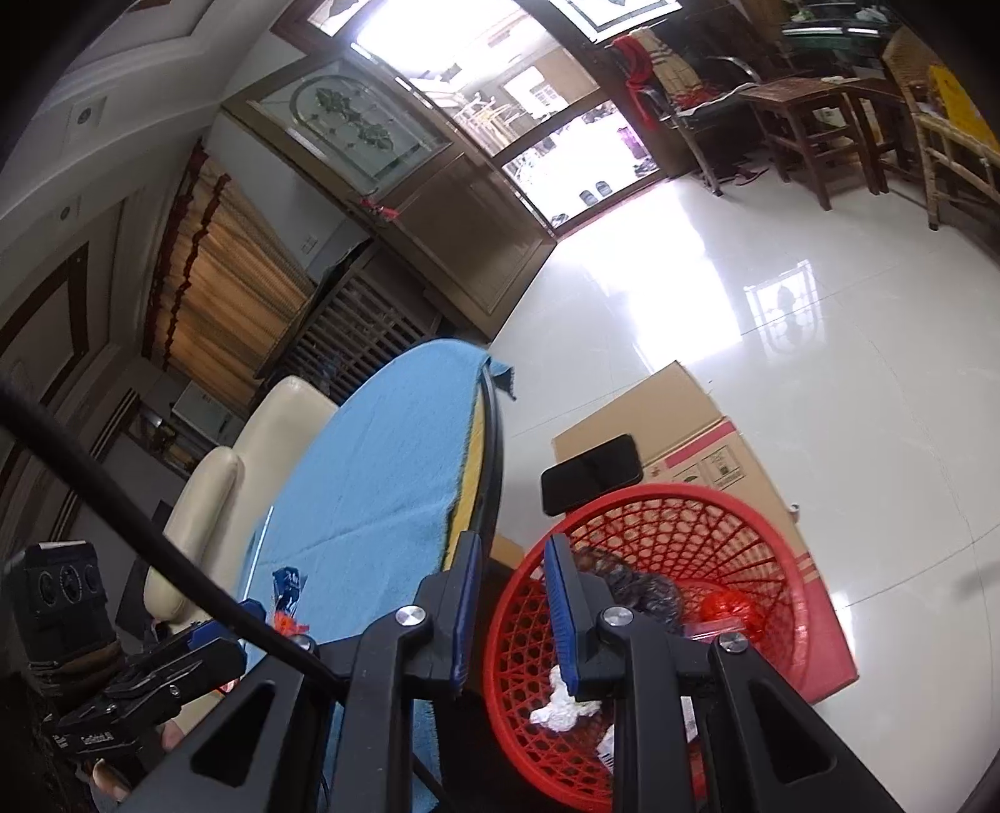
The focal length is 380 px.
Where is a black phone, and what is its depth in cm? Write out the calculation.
Location: (591, 471)
Endpoints: (541, 496), (639, 455)
Size in pixels = sqrt((639 - 541)**2 + (496 - 455)**2) = 106 px
Physical size ~ 14.4 cm
Distance from the camera = focal length * physical size / size in pixels = 380 * 14.4 / 106 = 51.6 cm
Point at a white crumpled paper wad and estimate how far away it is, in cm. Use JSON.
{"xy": [565, 710], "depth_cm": 25.0}
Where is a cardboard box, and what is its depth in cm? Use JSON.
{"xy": [657, 407], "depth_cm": 49.2}
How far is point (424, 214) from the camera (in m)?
1.746
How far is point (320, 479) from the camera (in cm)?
70.6
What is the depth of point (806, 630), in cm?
14.7
